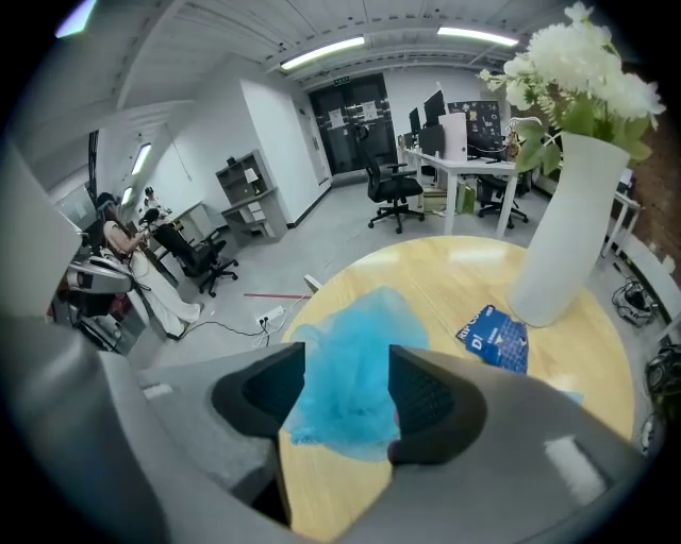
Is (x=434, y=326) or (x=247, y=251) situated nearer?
(x=434, y=326)

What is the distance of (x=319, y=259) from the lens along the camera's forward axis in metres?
1.671

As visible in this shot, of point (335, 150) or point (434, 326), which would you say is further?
point (335, 150)

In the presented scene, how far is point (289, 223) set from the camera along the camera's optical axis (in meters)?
2.492

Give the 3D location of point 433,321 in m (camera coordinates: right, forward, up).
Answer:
(0.128, 0.208, -0.078)

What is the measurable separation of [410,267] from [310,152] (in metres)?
3.911

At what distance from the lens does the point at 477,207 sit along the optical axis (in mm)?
1793

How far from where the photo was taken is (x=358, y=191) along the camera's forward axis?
10.848 ft

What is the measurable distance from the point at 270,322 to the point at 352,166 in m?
4.335

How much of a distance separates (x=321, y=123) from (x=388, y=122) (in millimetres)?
1713

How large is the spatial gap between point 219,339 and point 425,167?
346.8 cm

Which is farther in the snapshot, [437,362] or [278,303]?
[278,303]

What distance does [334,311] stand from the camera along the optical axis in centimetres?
26.6

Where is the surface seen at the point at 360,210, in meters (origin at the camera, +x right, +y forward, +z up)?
(0.238, 2.420, 0.880)

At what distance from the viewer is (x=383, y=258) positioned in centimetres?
34.4

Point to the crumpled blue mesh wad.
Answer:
(350,404)

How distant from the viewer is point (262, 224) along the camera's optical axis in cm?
217.5

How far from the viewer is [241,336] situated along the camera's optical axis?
112.3 cm
